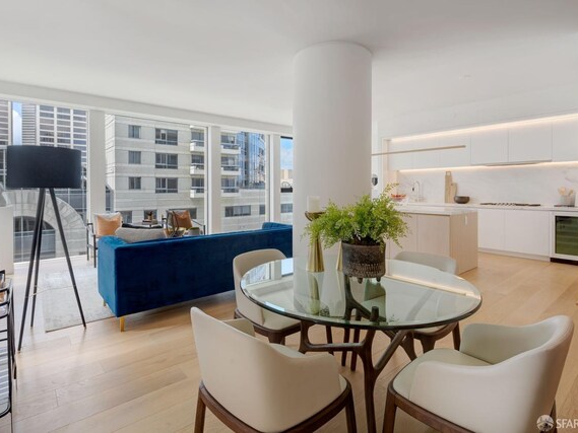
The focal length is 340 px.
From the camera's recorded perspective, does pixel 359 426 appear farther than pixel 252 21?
No

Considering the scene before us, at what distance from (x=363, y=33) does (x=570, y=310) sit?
3363mm

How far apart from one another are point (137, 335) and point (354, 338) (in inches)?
69.3

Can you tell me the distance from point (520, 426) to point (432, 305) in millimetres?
558

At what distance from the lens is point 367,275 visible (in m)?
1.78

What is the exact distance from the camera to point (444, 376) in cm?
117

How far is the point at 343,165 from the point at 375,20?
1.36 meters

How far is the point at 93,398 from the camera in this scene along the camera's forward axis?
1952 millimetres

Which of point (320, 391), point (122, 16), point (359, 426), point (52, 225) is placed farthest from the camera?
point (52, 225)

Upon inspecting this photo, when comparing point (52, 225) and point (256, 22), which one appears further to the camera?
point (52, 225)

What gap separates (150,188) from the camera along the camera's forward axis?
649 cm

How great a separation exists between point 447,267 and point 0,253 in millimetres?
5454

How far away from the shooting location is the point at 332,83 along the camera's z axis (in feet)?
11.8

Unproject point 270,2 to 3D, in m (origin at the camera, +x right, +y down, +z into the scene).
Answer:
(-0.15, -1.78, 2.84)

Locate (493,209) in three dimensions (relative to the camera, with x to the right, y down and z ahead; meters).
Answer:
(3.57, -0.12, 6.08)

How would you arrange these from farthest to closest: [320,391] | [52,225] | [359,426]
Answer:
[52,225], [359,426], [320,391]

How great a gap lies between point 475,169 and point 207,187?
535cm

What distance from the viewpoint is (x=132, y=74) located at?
454 cm

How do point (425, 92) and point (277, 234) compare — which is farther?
point (425, 92)

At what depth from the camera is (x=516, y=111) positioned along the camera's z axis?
572cm

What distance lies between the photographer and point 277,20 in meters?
3.14

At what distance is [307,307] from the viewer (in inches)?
60.0

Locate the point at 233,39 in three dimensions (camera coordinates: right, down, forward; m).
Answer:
(-0.58, -1.83, 3.52)
